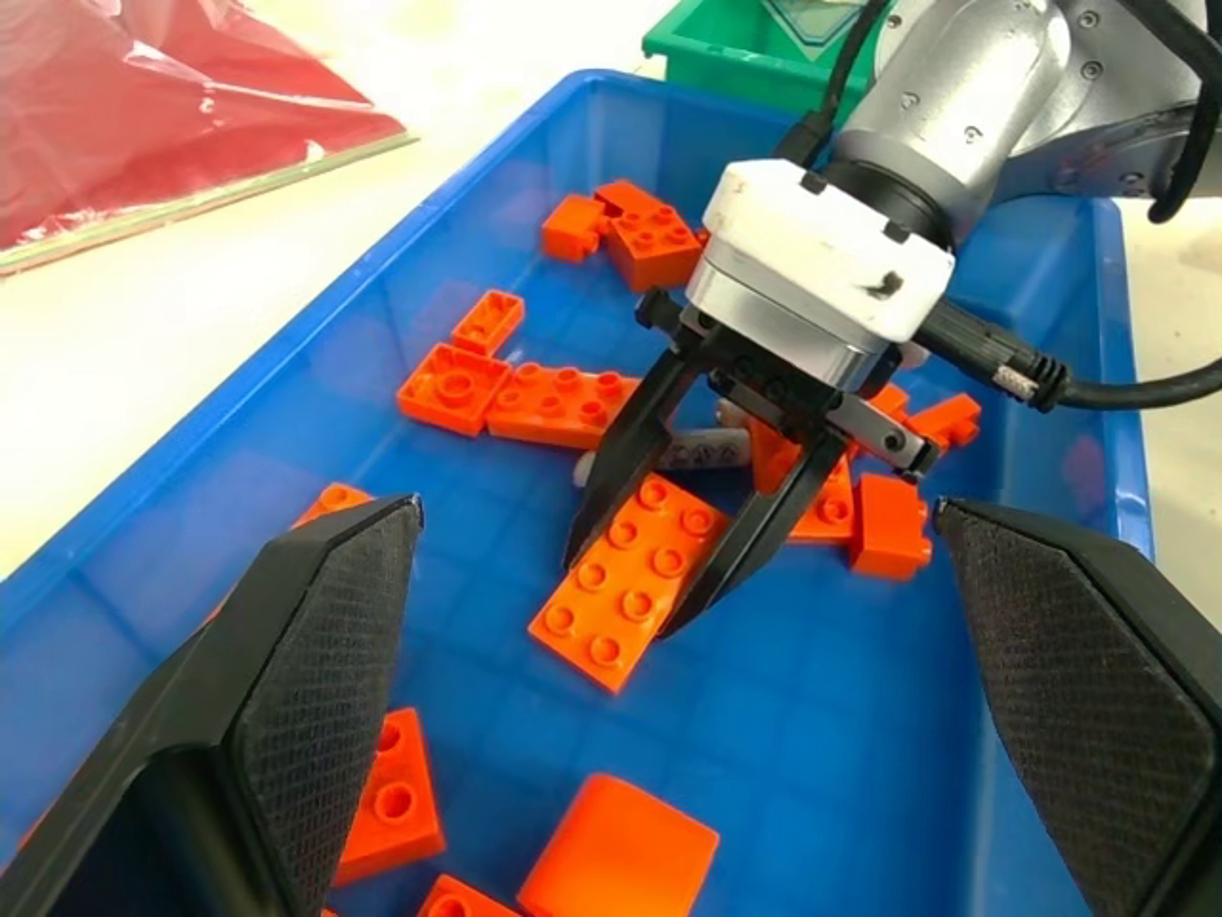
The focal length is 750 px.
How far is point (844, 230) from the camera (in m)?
0.139
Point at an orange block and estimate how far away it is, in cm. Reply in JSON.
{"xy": [604, 612], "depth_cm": 20.6}
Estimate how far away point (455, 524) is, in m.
0.236
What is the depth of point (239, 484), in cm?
19.7
